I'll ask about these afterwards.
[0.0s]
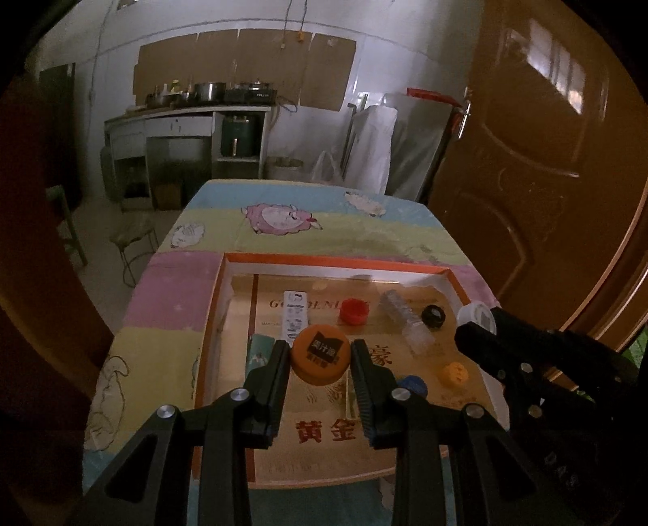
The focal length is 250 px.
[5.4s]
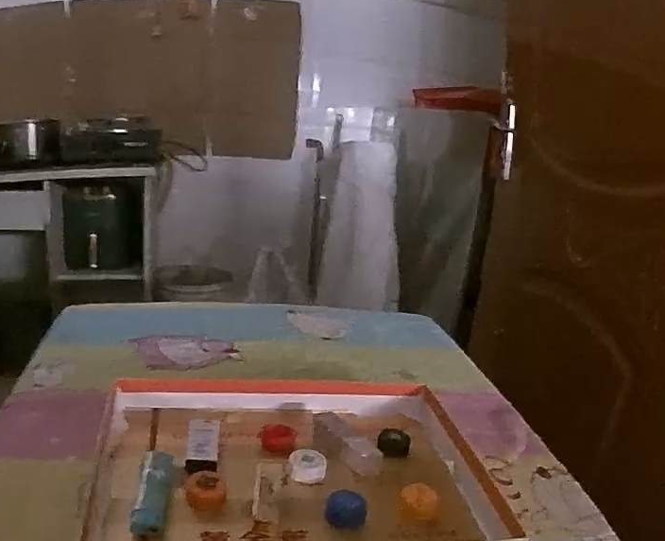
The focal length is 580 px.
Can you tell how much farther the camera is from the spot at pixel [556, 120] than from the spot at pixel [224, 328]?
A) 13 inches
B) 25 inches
A)
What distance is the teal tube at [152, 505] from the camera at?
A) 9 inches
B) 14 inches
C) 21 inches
B)
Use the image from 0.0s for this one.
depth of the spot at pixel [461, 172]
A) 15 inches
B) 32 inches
B)
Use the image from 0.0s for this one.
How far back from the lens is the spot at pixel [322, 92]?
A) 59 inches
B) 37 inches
A)
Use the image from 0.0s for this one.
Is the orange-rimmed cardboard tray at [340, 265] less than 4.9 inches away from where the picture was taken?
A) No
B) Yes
A)
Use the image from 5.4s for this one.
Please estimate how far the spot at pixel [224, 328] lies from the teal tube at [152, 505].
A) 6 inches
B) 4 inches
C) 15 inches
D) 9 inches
C)
